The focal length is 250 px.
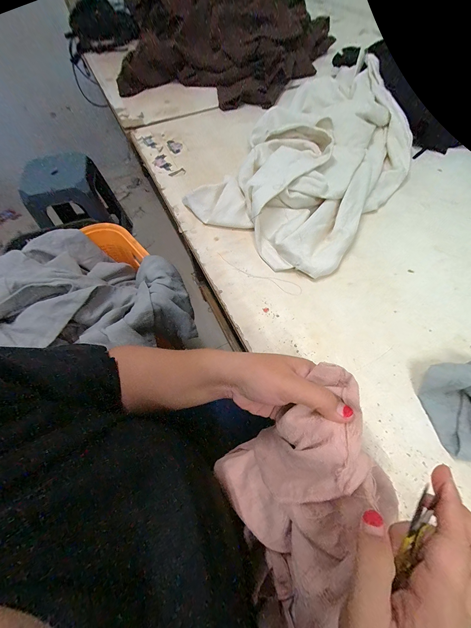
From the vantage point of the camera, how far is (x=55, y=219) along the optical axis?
1370 mm

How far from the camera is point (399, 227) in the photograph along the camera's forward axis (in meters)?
0.451

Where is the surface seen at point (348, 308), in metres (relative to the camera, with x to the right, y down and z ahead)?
(0.171, -0.009, 0.373)

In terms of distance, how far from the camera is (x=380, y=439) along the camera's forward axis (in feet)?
0.938

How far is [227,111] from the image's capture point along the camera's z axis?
674 mm

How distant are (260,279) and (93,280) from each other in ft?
1.497

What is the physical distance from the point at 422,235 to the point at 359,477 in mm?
437

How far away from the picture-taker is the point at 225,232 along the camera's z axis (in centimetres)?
46.3

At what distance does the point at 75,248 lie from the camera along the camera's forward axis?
26.50 inches

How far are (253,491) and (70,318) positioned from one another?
52.0 centimetres

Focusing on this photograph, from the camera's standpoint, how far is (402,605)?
0.469 ft

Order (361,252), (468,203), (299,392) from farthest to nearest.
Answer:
(468,203) → (361,252) → (299,392)

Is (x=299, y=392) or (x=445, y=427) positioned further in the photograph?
(x=445, y=427)

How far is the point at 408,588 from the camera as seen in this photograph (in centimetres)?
14.8

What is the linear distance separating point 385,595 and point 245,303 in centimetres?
31.1

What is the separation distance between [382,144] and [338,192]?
23.8cm

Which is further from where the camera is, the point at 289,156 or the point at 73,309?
the point at 73,309

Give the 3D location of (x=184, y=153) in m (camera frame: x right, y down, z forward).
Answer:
(-0.124, -0.387, 0.594)

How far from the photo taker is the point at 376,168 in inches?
19.32

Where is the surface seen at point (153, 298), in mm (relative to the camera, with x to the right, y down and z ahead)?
(-186, -35, 559)

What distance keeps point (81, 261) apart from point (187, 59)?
0.679 meters

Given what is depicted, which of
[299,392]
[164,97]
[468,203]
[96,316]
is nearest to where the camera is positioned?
[299,392]

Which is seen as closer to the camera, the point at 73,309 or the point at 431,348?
the point at 431,348
